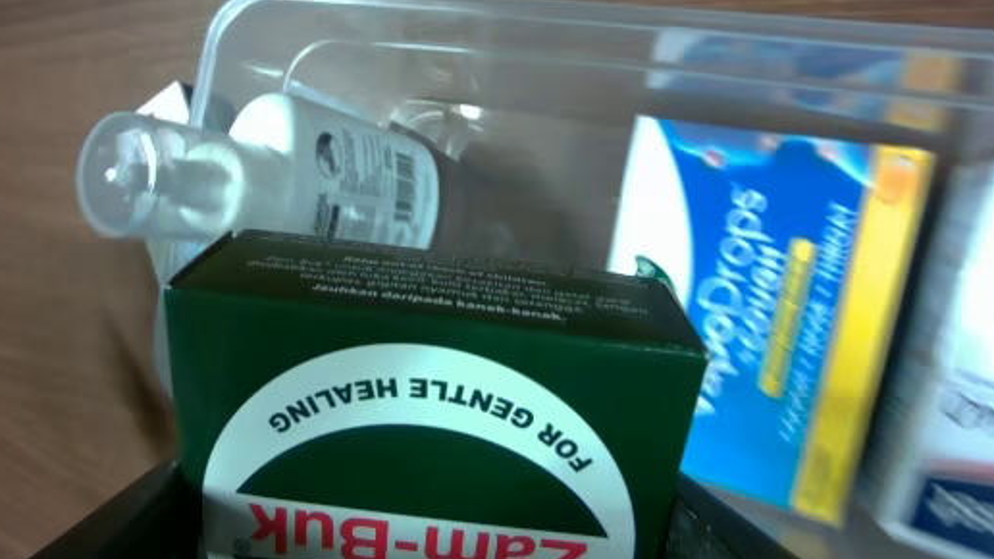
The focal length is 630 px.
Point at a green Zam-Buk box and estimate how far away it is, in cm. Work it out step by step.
Pixel: (434, 401)
Endpoints: (180, 414), (690, 414)
Size in pixels = 690 − 180 = 510 px
Actual size ≈ 6.1 cm
Distance from the camera = focal length × actual size / size in pixels = 630 × 6.1 / 510 = 7.5 cm
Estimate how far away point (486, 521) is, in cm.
7.7
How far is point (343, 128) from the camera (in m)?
0.202
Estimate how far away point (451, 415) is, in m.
0.073
